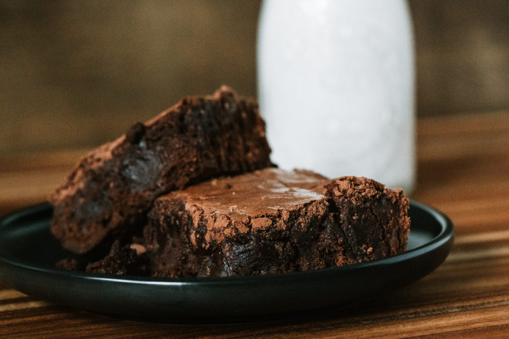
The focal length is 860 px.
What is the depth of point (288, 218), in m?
0.273
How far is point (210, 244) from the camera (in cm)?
28.0
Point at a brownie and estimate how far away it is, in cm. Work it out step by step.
Location: (273, 225)
Edges: (145, 235), (405, 215)
Apparent span = √((405 - 145)² + (235 - 215)²) = 261 px
Actual span ≈ 8.7 cm
Depth = focal length × actual span / apparent span = 860 × 8.7 / 261 = 28.7 cm
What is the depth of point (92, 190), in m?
0.341
